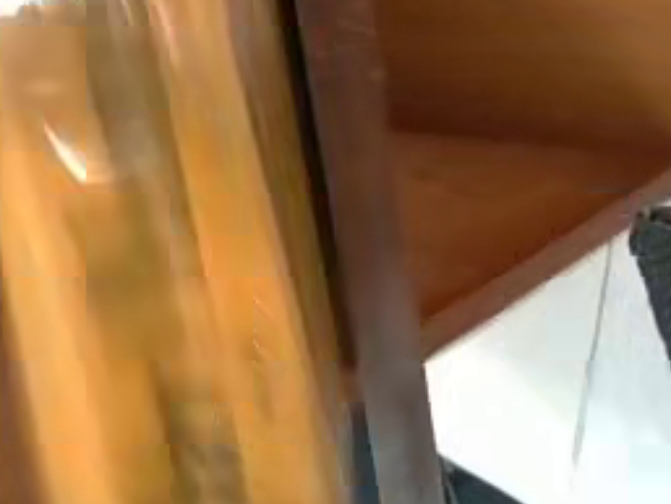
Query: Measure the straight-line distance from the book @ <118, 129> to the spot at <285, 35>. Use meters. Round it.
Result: 0.03m.
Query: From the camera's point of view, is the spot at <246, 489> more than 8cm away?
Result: Yes.
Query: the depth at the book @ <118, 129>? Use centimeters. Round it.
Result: 9cm.
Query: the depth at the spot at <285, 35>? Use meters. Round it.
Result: 0.11m.
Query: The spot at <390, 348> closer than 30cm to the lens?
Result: Yes.
